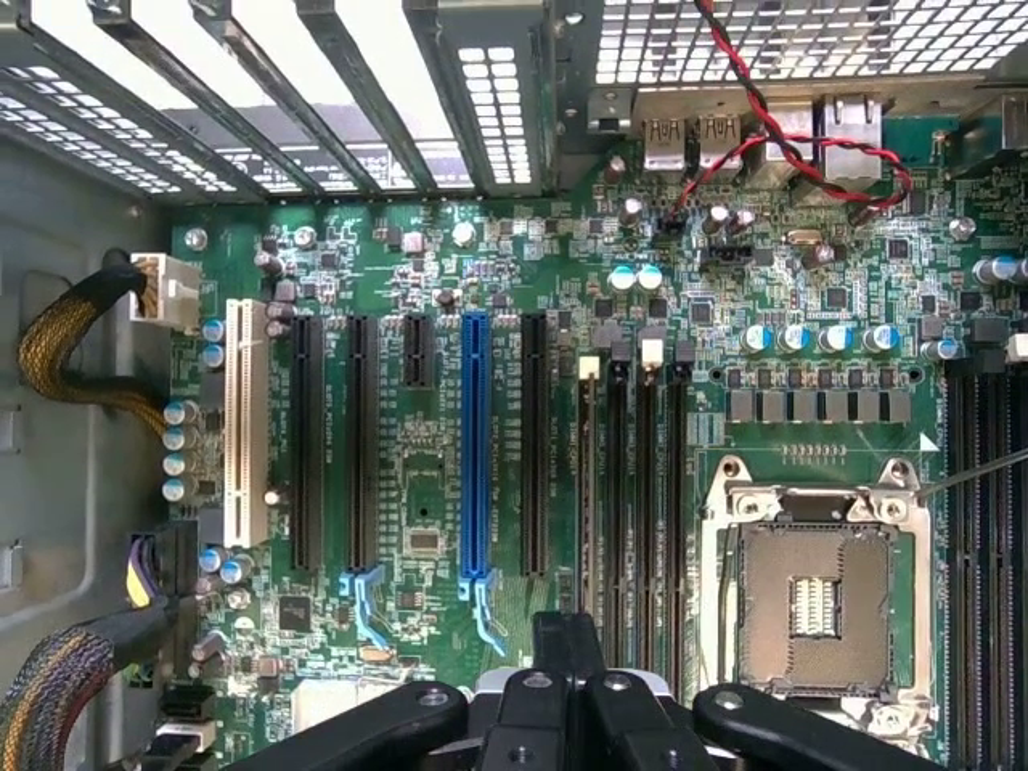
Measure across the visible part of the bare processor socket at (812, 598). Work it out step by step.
True span ≈ 7.8 cm
Endpoints: (699, 596), (930, 601)
Apparent span = √((930 - 699)² + (601 - 596)²) = 231 px
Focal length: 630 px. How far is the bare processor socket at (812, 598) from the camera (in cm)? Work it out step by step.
Depth = focal length · true span / apparent span = 630 · 7.8 / 231 = 21.3 cm
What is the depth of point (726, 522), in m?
0.217
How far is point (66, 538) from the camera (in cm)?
19.6
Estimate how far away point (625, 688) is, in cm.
9.8
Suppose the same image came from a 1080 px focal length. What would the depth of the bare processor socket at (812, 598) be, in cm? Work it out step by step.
Depth = focal length · true span / apparent span = 1080 · 7.8 / 231 = 36.5 cm
